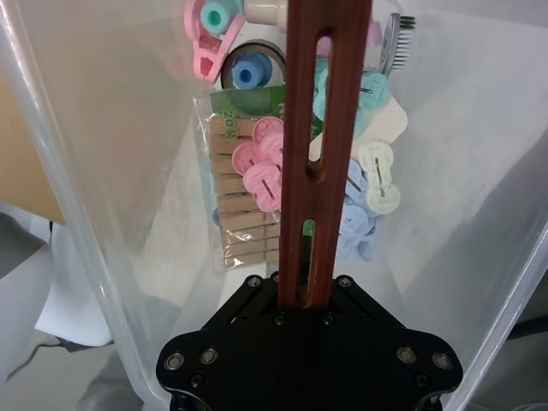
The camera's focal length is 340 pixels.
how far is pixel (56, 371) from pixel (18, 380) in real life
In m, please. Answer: roughly 0.157m
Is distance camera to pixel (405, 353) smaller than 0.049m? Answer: nope
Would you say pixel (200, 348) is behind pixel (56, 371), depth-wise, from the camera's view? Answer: nope
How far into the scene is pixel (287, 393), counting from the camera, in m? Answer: roughly 0.098m
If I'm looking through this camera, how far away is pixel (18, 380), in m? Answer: roughly 1.196m
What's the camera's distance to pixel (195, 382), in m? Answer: roughly 0.103m
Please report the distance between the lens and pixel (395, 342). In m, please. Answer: roughly 0.113m
